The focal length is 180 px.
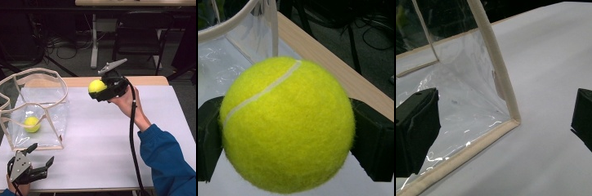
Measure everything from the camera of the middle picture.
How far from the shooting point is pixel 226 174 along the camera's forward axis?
269mm

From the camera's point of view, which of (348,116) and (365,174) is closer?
(348,116)

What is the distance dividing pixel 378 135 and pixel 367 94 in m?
0.379

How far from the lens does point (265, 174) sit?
6.8 cm

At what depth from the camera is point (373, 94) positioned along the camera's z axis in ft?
1.426

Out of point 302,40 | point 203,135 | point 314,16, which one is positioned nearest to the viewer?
point 203,135

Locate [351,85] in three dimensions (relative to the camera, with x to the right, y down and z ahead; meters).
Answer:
(0.128, -0.030, 0.440)

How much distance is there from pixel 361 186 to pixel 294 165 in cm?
27.8

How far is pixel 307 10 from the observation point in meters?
1.702

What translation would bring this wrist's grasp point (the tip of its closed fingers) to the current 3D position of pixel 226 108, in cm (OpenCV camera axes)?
(-2.1, -0.2, -3.8)

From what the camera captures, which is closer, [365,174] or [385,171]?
[385,171]

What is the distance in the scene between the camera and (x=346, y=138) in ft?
0.254

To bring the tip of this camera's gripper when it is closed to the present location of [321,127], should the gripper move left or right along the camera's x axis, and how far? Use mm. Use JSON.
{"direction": "right", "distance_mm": 19}

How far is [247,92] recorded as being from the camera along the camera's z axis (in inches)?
2.77

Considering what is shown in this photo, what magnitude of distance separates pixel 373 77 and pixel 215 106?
1415 millimetres

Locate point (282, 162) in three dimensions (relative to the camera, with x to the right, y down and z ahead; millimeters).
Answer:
(-5, 24, 66)

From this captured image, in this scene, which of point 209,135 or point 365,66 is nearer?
point 209,135

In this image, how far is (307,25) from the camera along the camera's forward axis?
4.876 feet

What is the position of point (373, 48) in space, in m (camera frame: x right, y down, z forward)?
(0.616, -0.398, 1.536)

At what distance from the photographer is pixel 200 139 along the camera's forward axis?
6.2cm

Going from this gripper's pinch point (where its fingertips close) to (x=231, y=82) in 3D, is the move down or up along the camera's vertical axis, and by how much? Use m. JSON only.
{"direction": "up", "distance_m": 0.041}

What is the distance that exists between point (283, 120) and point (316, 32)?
1.613 m

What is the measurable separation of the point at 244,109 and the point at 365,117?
5.3 cm

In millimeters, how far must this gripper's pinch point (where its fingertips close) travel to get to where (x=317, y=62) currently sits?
370

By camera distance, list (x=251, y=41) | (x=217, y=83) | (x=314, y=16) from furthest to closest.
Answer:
(x=314, y=16)
(x=251, y=41)
(x=217, y=83)

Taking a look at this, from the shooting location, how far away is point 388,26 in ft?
5.613

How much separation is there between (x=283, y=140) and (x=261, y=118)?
11 millimetres
